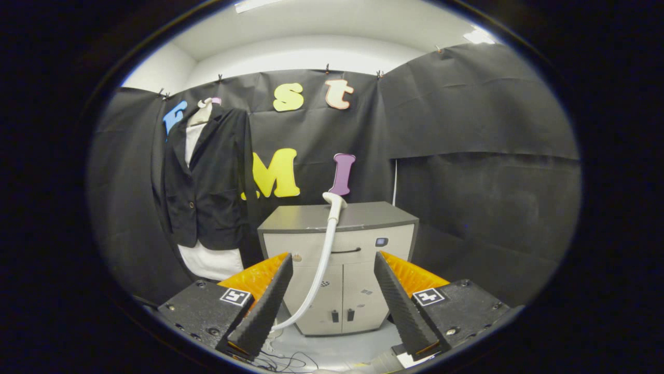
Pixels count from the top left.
Find the distance between the spot at pixel (390, 161) and the camera. -> 40.6 inches.
what depth is the spot at pixel (370, 74) at -> 37.2 inches.
At what distance from the camera does the grey cabinet located at (373, 216) appear? -> 22.1 inches.
